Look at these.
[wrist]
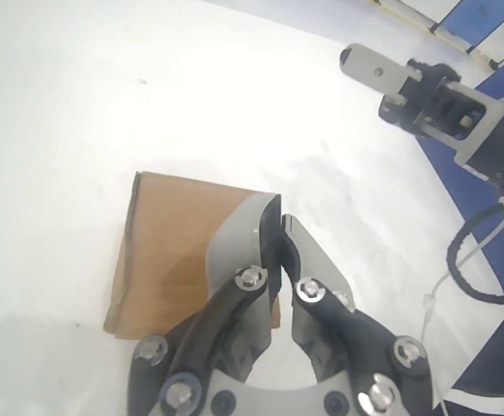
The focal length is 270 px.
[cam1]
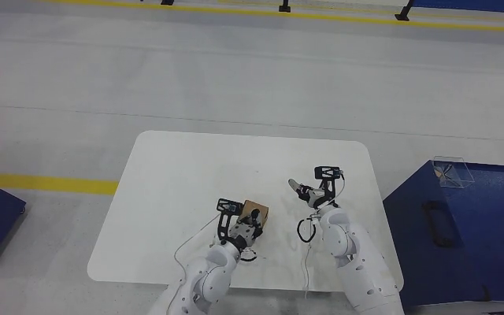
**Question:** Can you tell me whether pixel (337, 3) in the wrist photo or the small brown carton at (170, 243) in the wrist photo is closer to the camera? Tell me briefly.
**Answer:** Pretty sure it's the small brown carton at (170, 243) in the wrist photo.

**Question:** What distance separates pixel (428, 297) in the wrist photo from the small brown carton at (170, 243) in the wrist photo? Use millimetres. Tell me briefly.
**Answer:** 324 millimetres

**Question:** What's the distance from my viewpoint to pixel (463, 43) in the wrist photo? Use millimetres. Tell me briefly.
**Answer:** Depth: 3896 millimetres.

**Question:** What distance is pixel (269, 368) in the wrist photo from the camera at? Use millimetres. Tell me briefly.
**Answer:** 206 millimetres, roughly.

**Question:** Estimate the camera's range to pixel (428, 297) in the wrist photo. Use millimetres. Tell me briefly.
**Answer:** I'd estimate 311 millimetres.

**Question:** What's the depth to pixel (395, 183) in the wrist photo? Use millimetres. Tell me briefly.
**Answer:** I'd estimate 397 millimetres.

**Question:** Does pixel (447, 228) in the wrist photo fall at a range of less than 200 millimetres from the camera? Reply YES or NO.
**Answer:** NO

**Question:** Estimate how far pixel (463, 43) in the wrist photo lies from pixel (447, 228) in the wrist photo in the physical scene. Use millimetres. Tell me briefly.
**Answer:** That's roughly 5403 millimetres.

